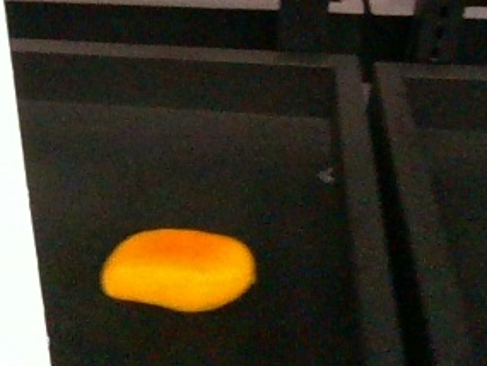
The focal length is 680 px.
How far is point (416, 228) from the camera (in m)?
0.561
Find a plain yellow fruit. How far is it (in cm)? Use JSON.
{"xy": [190, 272], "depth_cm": 53.7}
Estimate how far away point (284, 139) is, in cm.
72.8
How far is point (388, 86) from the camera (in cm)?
71.8
